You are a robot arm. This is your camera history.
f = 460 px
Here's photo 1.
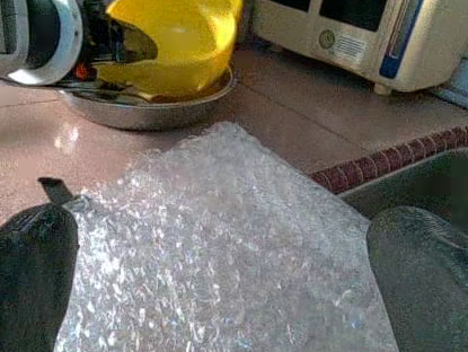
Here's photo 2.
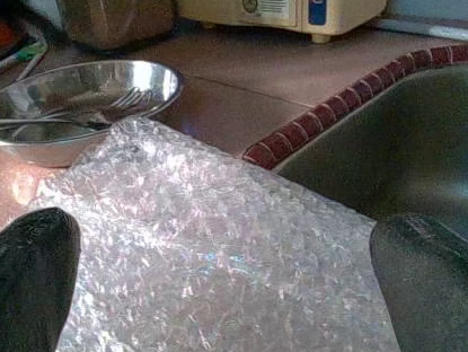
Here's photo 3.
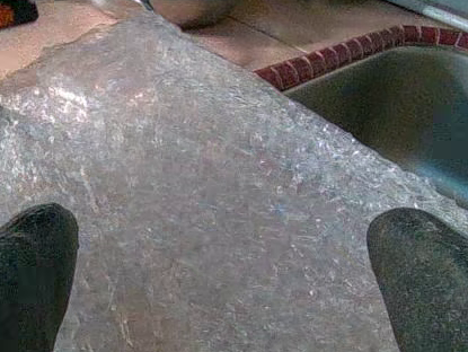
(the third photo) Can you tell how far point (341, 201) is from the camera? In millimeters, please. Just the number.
170

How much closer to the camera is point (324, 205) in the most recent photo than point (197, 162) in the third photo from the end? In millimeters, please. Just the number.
74

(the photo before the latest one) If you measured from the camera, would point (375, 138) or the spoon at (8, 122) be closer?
spoon at (8, 122)

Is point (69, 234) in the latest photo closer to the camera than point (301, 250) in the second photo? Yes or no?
Yes.

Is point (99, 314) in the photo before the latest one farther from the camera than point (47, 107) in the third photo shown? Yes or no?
No.

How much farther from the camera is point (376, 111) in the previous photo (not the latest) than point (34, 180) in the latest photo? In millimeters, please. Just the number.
233

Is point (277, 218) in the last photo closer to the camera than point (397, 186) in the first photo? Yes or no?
Yes.

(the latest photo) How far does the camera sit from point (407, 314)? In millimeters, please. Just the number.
85

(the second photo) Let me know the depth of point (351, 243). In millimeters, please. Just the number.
172

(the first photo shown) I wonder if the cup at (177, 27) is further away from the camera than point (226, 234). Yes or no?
Yes.

